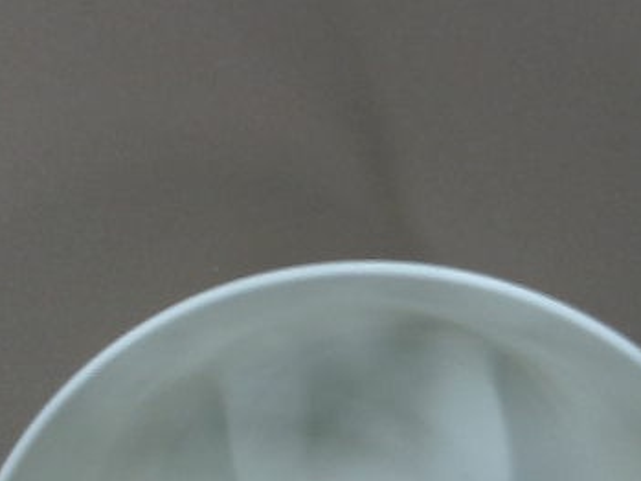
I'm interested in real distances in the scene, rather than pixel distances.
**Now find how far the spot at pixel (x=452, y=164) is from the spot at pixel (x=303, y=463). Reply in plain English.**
Straight-line distance, the spot at pixel (x=303, y=463) to the spot at pixel (x=452, y=164): 6.4 centimeters.

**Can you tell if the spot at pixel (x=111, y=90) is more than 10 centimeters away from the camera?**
yep

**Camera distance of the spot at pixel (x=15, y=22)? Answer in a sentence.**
The spot at pixel (x=15, y=22) sits 16.2 centimeters from the camera.

